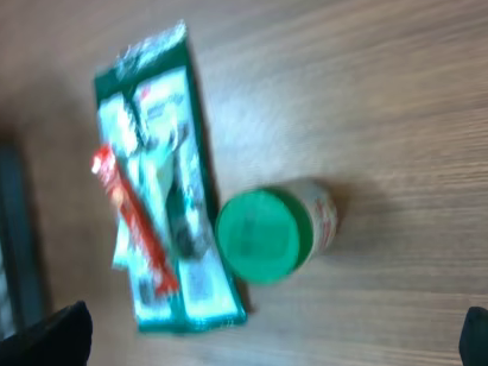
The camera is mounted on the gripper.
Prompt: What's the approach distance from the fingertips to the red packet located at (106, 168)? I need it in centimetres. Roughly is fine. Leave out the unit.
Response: 26

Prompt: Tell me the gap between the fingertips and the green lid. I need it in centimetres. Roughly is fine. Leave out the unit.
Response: 16

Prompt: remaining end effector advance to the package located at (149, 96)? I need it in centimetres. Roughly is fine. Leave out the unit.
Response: 31

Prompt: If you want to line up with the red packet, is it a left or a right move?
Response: left

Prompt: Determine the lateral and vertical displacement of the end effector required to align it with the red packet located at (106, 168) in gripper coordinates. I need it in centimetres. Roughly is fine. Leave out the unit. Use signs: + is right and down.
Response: -16, 7

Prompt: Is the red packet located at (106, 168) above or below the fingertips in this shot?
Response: above

